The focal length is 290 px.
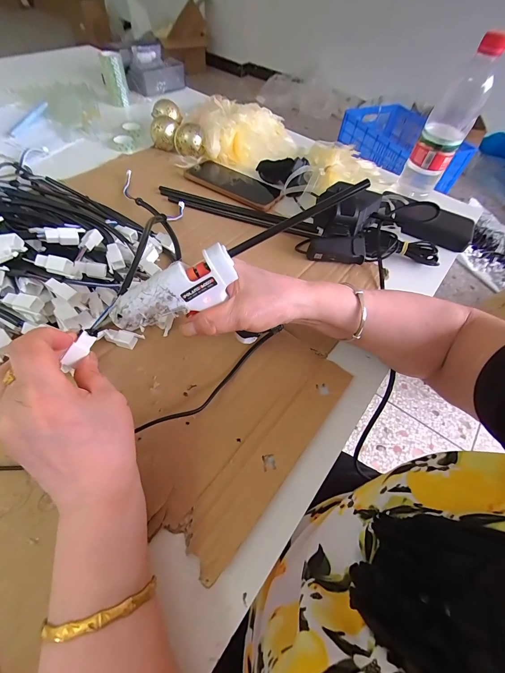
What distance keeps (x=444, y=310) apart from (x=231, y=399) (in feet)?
0.77

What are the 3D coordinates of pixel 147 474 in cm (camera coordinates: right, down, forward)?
(-9.0, 11.7, 24.5)

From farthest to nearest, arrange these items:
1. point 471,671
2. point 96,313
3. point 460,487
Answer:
1. point 96,313
2. point 460,487
3. point 471,671

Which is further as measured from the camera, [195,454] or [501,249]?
[501,249]

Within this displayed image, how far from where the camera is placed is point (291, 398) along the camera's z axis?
30.0 cm

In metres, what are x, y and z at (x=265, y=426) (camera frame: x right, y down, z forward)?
(0.012, 0.087, 0.279)

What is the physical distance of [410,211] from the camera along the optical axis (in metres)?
0.46

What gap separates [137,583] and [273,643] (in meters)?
0.11

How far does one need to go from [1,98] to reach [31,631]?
1026 millimetres

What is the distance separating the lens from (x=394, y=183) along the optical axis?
557 millimetres

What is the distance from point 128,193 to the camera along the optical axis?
1.562 feet

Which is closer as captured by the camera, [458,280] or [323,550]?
[323,550]

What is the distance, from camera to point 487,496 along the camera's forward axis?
18.5cm

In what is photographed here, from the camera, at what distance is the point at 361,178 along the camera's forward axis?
53.7 cm

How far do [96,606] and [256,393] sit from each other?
0.618 ft

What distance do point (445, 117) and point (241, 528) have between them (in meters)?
0.65

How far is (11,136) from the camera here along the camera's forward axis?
1.833 ft

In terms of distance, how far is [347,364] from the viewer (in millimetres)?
334

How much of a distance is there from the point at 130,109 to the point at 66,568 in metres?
0.89

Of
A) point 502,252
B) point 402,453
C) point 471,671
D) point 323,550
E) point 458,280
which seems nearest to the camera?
point 471,671

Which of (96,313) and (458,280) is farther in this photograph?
(458,280)

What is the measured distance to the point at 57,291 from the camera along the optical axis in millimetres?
271

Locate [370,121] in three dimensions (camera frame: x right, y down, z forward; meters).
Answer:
(0.843, -1.528, 2.046)
